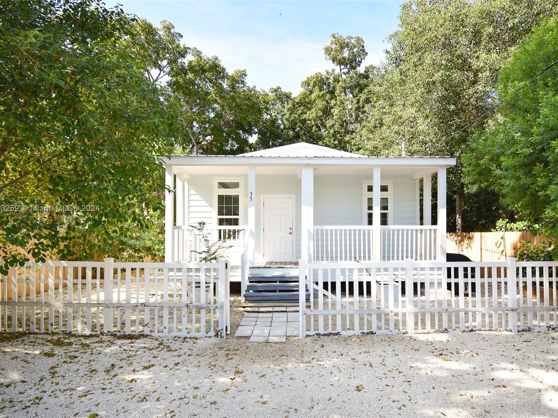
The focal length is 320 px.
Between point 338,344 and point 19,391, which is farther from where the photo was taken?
point 338,344

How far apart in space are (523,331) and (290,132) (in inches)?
786

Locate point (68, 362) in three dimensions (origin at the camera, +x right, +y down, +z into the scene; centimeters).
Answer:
(-257, 188, 399)

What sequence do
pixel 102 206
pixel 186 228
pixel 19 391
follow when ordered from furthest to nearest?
pixel 186 228
pixel 102 206
pixel 19 391

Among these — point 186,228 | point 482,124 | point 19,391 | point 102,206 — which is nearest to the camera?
point 19,391

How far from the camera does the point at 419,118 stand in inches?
504

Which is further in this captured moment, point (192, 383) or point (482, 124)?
point (482, 124)

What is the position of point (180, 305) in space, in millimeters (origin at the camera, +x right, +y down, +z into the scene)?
(-1472, 1437, 4821)

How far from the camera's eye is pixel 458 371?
11.9 ft

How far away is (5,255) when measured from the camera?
423 cm

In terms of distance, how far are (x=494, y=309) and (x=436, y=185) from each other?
42.4 feet

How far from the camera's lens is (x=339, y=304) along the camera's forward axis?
4693 mm

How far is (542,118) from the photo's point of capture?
4.50 metres

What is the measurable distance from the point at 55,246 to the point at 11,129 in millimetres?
1540

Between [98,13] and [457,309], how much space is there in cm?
697

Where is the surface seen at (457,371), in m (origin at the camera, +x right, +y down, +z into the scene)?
(2.05, 1.87, 3.62)

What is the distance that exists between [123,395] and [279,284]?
4104mm

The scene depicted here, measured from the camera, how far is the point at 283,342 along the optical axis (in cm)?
464

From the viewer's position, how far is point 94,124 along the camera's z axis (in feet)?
11.1

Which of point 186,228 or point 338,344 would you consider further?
point 186,228

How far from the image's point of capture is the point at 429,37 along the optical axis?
40.3 ft

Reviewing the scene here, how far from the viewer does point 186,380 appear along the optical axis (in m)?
3.55

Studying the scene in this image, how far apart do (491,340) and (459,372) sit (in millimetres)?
1377
